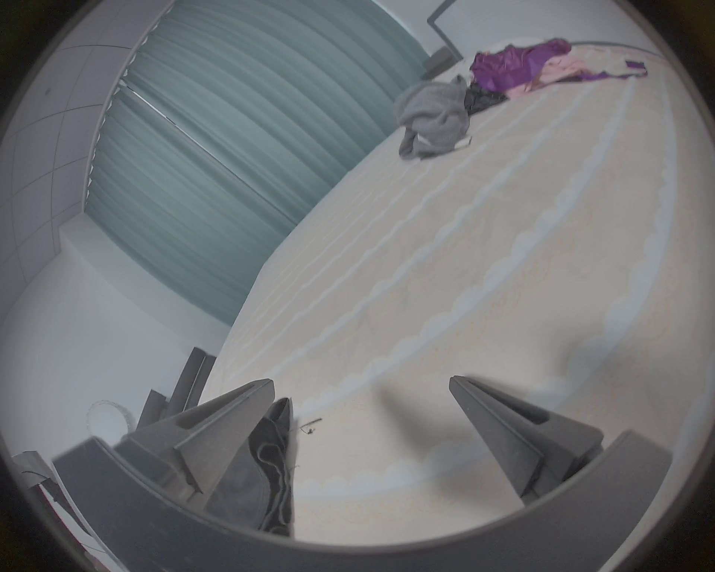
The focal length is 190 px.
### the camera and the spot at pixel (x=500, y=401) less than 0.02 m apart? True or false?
false

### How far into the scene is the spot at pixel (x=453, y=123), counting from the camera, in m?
approximately 0.224 m

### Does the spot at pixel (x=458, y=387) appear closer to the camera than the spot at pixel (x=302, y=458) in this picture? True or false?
true

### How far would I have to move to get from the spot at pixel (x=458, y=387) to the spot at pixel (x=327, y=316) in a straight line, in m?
approximately 0.183 m

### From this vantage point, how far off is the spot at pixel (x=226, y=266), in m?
approximately 1.660 m

